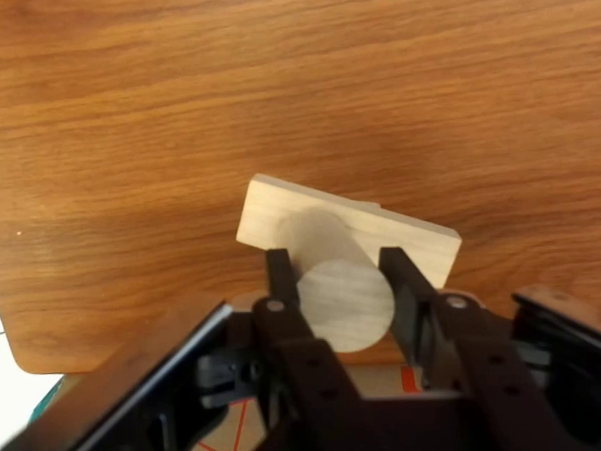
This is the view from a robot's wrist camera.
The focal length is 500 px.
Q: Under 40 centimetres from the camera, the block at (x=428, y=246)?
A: Yes.
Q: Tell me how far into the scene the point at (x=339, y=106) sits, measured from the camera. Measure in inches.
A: The z-distance from the camera to the point at (x=339, y=106) is 9.6 inches.
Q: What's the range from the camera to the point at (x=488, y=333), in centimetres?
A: In camera coordinates, the point at (x=488, y=333) has a depth of 11.9 centimetres.
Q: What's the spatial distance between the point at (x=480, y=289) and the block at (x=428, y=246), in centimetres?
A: A string stretched from the point at (x=480, y=289) to the block at (x=428, y=246) would measure 6.8 centimetres.
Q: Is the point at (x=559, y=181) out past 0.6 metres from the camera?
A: No.
